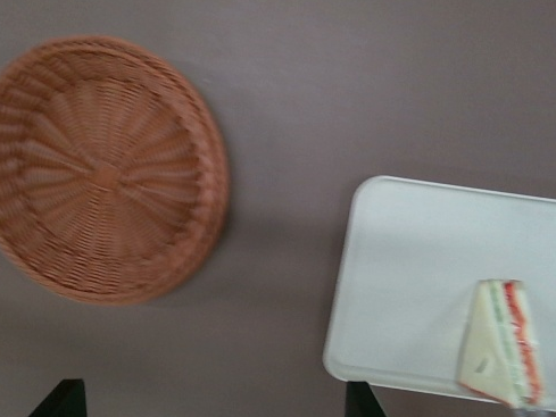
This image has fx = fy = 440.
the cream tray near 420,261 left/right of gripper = Right
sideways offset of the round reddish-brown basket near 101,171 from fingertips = Left: 6.4in
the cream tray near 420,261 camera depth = 21.0in
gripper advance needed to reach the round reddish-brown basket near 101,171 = 14.7in
